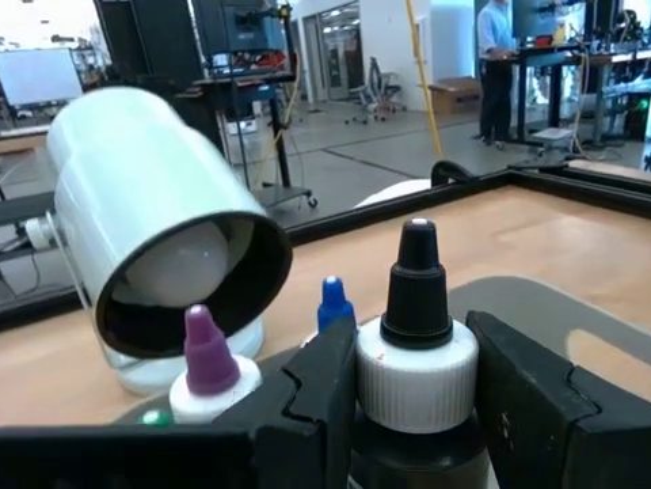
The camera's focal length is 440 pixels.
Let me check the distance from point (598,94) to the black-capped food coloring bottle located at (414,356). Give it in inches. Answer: roughly 193.1 inches
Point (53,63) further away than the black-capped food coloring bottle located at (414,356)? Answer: yep
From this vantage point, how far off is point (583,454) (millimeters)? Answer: roughly 54 millimeters
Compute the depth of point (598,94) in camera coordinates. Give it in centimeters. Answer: roughly 397.5 centimeters
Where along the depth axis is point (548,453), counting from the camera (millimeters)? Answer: roughly 63 millimeters
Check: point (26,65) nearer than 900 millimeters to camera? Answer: nope
